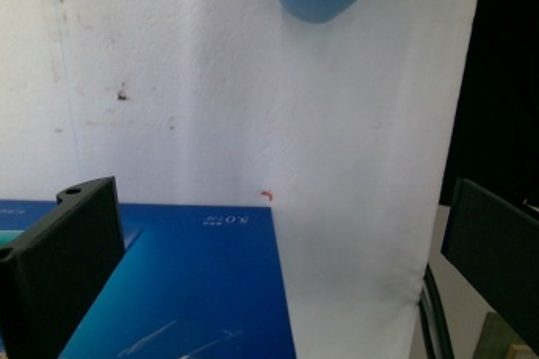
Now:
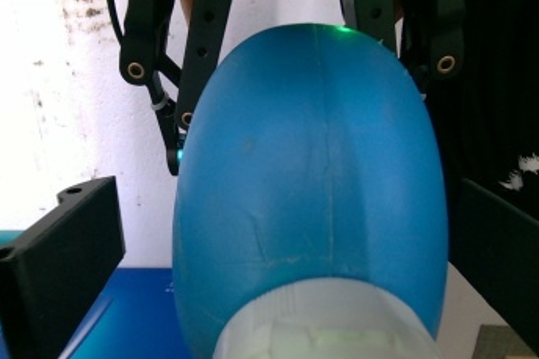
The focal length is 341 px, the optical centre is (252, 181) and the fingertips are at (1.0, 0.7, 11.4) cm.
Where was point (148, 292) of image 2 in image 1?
[183, 224]
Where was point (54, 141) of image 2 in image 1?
[75, 46]
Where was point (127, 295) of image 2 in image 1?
[160, 226]
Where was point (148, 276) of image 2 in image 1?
[180, 211]
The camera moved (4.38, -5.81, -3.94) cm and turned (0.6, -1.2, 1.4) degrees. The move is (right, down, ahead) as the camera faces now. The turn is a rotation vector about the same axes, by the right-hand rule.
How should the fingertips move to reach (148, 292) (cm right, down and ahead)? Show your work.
In image 1: (183, 224)
Lens distortion: small
Without the rotation = (183, 224) rotated by (-0.6, 1.2, -1.4) degrees = (191, 229)
Disparity in y = 229 - 292 = -63 px
Pixels from centre = 229 - 181 = 48 px
Depth = (focal length · move down - pixels from centre · move ahead) / disparity = (341 · (-5.81) - 48 · (-3.94)) / (-63) = (-1981.21 - (-189.12)) / (-63) = -1792.09 / (-63) = 28.4 cm
Right of the camera = (x - centre x) · depth / focal length = (148 - 252) · 28.4 / 341 = -8.7 cm
Down from the camera = (y - centre y) · depth / focal length = (292 - 181) · 28.4 / 341 = 9.2 cm
Offset = (right, down, depth) - fingertips = (-8.7, 9.2, 28.4) - (1.0, 0.7, 11.4) = (-9.7, 8.5, 17.0) cm
If I closed now, would that point be between the fingertips? no
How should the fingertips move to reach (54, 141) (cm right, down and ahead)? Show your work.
In image 1: (75, 46)
Lens distortion: small
Without the rotation = (75, 46) rotated by (-0.6, 1.2, -1.4) degrees = (82, 56)
Disparity in y = 56 - 141 = -85 px
Pixels from centre = 56 - 181 = -125 px
Depth = (focal length · move down - pixels from centre · move ahead) / disparity = (341 · (-5.81) - (-125) · (-3.94)) / (-85) = (-1981.21 - 492.5) / (-85) = -2473.71 / (-85) = 29.1 cm
Right of the camera ≈ -17.1 cm
Down from the camera ≈ -3.4 cm
Offset = (right, down, depth) - fingertips = (-17.1, -3.4, 29.1) - (1.0, 0.7, 11.4) = (-18.1, -4.1, 17.7) cm
If I closed now, would that point be between the fingertips? no
